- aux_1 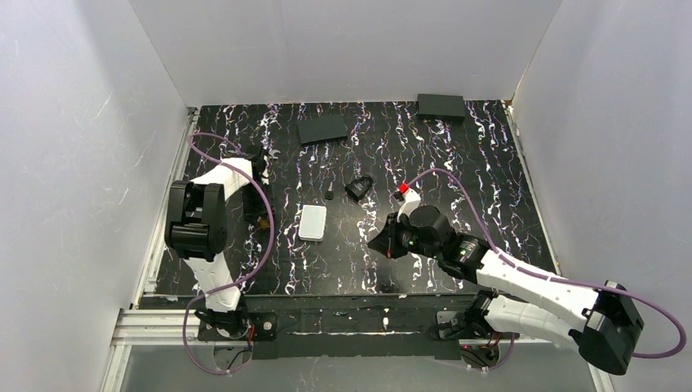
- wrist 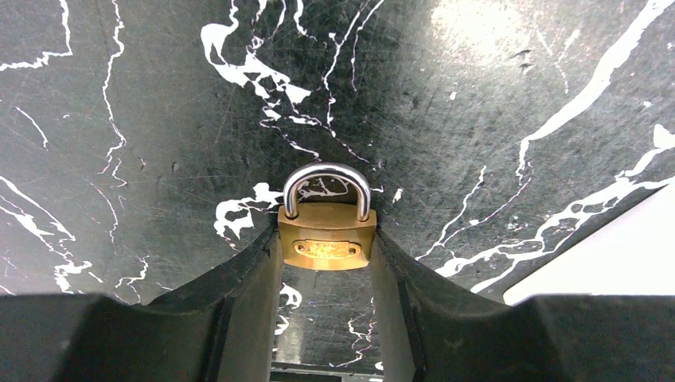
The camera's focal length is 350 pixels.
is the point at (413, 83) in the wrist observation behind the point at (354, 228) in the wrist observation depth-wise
Nope
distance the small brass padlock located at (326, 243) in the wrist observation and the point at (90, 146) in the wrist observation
Around 0.089 metres.
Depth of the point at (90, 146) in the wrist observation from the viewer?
Maybe 0.114 metres.
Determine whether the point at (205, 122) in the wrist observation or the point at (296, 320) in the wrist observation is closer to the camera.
The point at (205, 122) in the wrist observation is in front.
